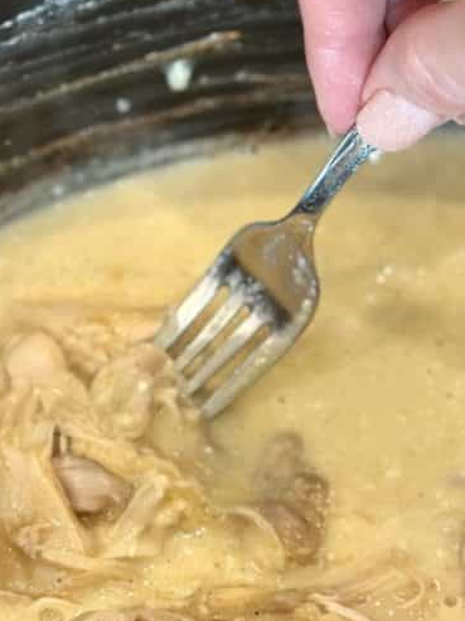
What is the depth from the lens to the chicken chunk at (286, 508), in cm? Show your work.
Edges: (263, 449), (321, 551)
True span parallel to the image plane ≈ 3.0 cm
Span in the image = sqrt((321 - 263)^2 + (551 - 449)^2) = 117 px
Focal length ≈ 1630 px
Depth = focal length * true span / span in the image = 1630 * 3.0 / 117 = 41.8 cm
